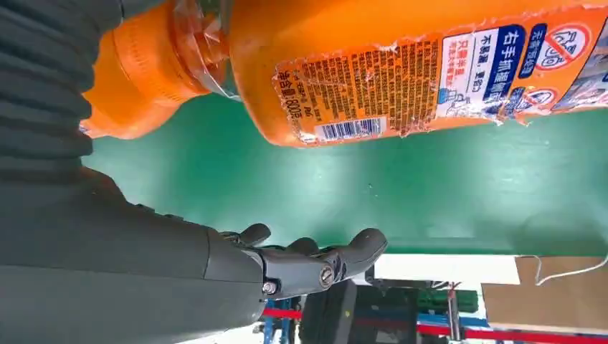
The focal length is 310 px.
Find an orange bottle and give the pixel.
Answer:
[401,72]

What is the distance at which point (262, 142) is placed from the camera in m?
0.266

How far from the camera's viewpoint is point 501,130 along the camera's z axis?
22.6 cm
